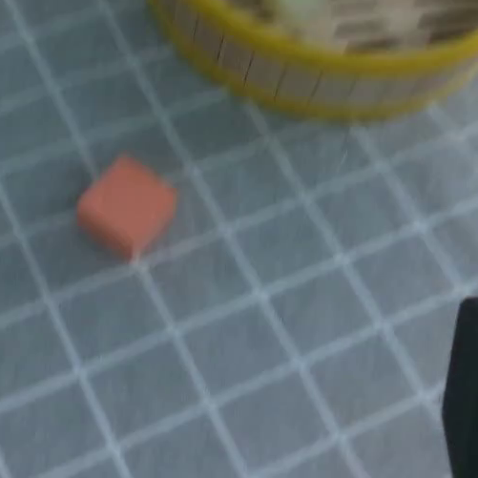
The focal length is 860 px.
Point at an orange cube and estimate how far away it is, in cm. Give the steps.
Pixel: (128, 202)
Edges: (99, 241), (154, 174)
Size in the image = sqrt((154 - 99)^2 + (241 - 174)^2) = 87 px
Actual size: about 4.2 cm
Depth = focal length * actual size / size in the image = 860 * 4.2 / 87 = 41.5 cm
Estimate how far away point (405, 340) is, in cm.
43.1
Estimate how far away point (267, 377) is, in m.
0.42
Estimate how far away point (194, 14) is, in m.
0.45
